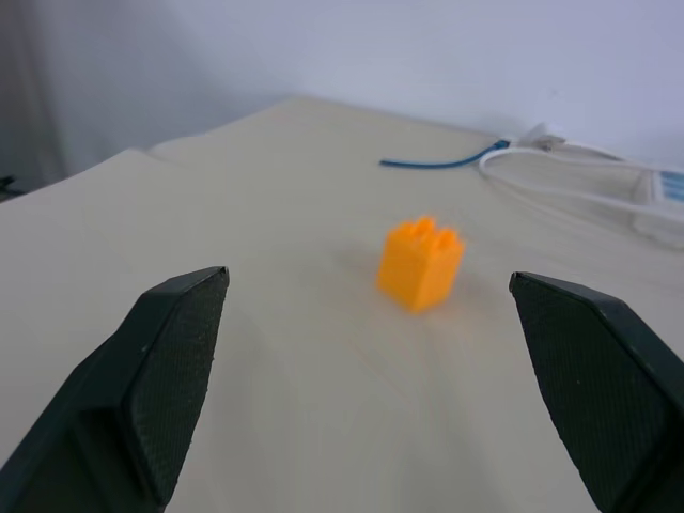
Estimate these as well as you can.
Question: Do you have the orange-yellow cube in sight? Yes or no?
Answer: Yes.

